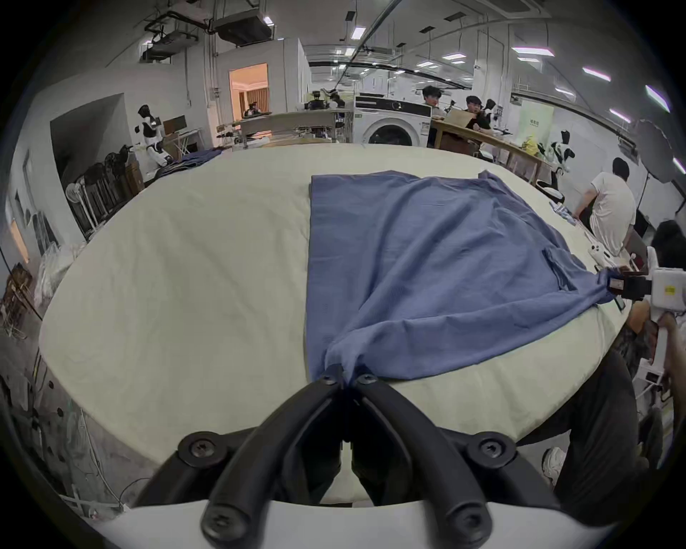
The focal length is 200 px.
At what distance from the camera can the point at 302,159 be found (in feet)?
1.963

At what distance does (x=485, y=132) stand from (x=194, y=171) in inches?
111.33

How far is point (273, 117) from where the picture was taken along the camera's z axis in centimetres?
108.7

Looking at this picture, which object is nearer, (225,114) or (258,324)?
(258,324)

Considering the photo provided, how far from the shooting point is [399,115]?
111.7cm

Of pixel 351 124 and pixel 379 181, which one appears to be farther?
pixel 351 124

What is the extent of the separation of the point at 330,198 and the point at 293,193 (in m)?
0.095

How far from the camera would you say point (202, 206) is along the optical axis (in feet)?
1.165

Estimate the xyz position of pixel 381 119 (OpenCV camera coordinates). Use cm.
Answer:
(26.8, -109.0, 114.5)

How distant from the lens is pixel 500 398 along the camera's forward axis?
0.129 m

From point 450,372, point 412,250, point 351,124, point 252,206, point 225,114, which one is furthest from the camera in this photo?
point 225,114

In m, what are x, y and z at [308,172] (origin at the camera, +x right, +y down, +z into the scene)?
(-0.090, -0.267, 0.485)

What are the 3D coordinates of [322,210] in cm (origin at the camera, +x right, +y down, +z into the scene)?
(-3.3, -10.5, 31.8)

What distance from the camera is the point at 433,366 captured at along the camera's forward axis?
0.450 feet

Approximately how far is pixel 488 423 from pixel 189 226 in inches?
19.84

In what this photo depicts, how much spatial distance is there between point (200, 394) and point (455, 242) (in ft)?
1.160

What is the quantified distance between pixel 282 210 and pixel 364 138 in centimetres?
129.4

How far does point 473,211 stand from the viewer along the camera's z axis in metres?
0.343

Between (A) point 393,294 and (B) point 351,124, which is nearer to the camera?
(A) point 393,294

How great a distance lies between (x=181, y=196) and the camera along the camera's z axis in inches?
16.30

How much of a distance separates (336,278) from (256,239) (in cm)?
13.7

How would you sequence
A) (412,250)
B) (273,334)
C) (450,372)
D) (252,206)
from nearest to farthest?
(450,372)
(273,334)
(412,250)
(252,206)

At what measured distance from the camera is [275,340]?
0.563 feet
